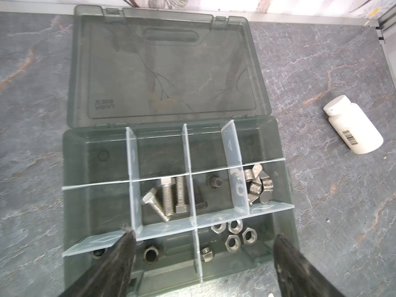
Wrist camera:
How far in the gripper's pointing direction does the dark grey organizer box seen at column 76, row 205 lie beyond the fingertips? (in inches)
3.8in
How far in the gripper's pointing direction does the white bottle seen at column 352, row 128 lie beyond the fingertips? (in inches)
8.7in
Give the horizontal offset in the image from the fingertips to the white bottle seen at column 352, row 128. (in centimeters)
27.4cm right
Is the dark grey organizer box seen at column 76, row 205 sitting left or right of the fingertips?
left
